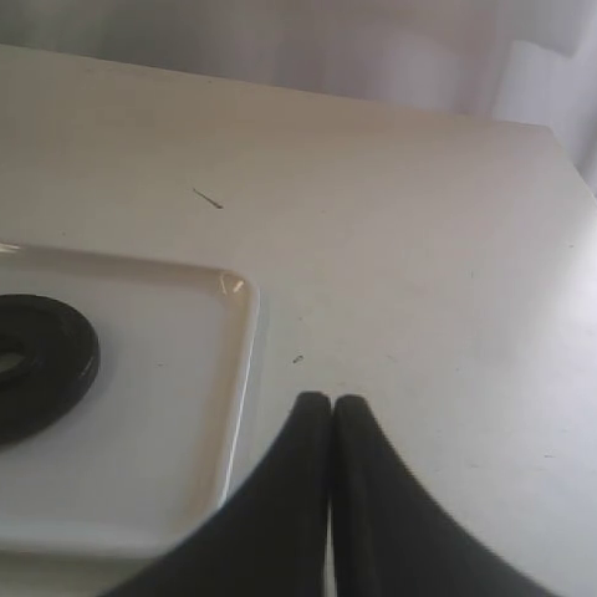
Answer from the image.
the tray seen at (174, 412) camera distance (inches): 12.7
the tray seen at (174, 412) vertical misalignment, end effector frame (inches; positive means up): -4.3
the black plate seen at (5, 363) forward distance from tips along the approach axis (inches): 7.3
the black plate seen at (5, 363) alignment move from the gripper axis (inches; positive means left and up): 6.6, -3.3
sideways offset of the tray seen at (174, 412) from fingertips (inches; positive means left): 3.2
